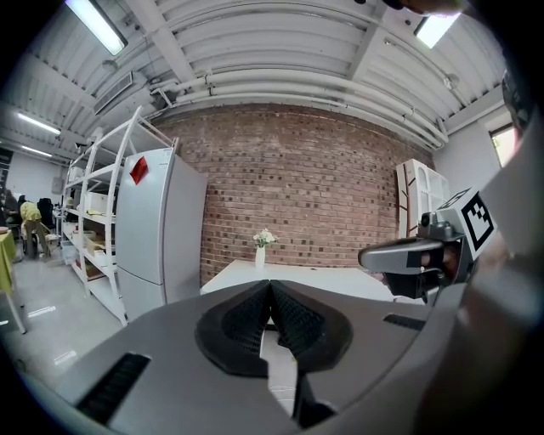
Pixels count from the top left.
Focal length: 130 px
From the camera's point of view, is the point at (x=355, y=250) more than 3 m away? nope
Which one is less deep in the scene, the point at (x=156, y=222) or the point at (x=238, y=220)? the point at (x=156, y=222)
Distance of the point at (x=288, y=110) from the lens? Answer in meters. 1.24 m
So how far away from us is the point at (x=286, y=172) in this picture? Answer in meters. 1.21 m
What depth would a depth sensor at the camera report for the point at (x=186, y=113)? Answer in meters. 1.28 m
